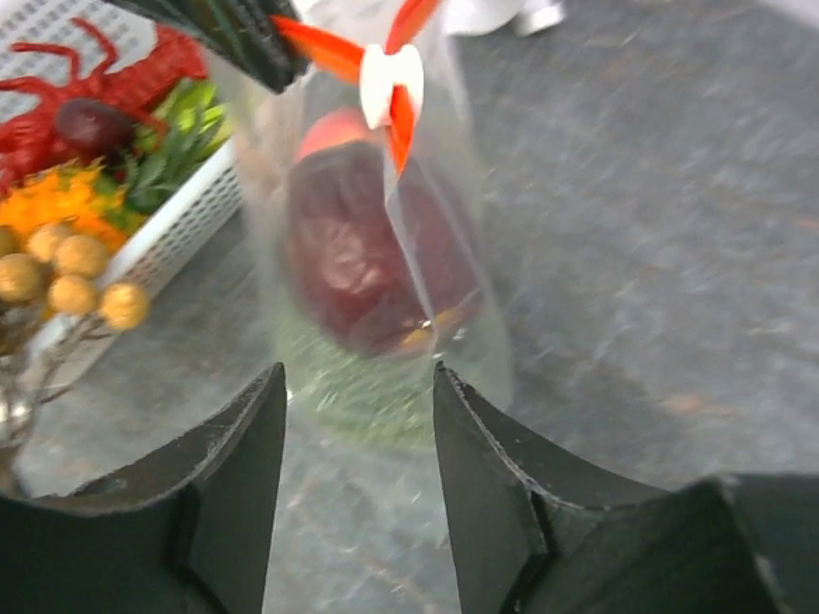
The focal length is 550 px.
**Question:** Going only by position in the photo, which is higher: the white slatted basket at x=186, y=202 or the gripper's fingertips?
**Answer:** the white slatted basket at x=186, y=202

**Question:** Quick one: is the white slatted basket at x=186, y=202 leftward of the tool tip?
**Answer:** yes

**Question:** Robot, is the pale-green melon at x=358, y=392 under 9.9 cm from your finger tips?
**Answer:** no

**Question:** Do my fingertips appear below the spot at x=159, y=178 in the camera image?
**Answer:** yes

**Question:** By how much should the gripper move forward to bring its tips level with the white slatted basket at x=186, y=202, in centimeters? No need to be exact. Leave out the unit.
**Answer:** 19

